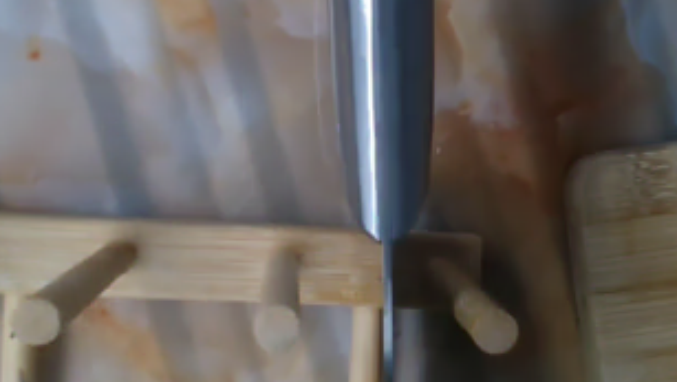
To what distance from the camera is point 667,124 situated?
293 millimetres

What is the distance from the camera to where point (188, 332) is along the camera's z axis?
29.2 centimetres

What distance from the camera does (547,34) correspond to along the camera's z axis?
290 millimetres

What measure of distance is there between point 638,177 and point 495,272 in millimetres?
50

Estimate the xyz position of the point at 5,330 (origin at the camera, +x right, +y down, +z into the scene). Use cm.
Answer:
(-9.4, 3.9, 29.1)

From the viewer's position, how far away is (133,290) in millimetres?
285

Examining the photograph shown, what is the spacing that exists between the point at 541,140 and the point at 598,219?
3.0cm

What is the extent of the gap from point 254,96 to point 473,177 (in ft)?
0.224

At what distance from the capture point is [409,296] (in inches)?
10.93

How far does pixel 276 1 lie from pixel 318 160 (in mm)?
47

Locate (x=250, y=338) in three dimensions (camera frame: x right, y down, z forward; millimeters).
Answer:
(-25, 43, 293)

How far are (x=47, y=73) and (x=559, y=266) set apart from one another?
0.518 ft

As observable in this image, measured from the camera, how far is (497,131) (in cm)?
29.2

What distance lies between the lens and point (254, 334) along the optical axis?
0.956 ft

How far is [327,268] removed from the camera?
28.0 centimetres

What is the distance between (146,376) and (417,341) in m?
0.078

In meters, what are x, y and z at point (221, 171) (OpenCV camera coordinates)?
(-0.034, -0.006, 0.290)

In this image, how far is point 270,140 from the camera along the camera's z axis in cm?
29.0
